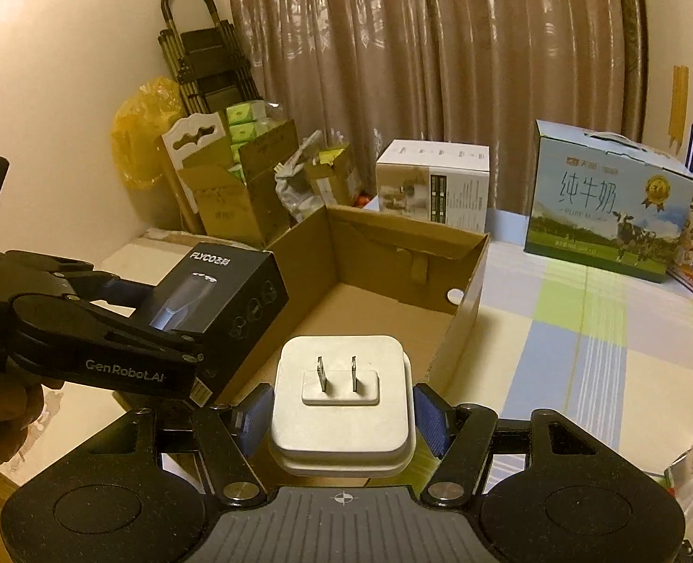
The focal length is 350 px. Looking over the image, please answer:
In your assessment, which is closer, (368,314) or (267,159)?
(368,314)

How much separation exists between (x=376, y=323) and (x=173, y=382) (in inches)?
12.98

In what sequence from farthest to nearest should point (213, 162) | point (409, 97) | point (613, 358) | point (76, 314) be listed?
point (409, 97) > point (213, 162) > point (613, 358) > point (76, 314)

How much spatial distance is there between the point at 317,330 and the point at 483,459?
384 mm

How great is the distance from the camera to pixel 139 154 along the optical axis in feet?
3.806

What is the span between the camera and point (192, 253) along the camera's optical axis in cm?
24.2

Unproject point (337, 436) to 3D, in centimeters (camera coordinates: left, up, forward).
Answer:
(0.3, -5.4, 11.4)

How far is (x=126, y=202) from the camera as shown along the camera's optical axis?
132.8cm

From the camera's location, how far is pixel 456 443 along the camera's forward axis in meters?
0.071

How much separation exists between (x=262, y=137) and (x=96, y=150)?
2.535 ft

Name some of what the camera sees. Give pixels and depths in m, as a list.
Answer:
- white plug adapter (342,404): 0.124 m

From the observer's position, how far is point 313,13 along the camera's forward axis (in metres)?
1.240

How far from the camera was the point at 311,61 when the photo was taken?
142.3 centimetres

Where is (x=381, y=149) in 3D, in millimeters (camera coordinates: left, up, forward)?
(-163, 628, 1568)

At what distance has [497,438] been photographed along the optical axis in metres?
0.079

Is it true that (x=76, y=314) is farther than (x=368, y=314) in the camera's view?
No

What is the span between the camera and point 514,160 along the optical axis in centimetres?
128.0

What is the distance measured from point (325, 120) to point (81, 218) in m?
1.221
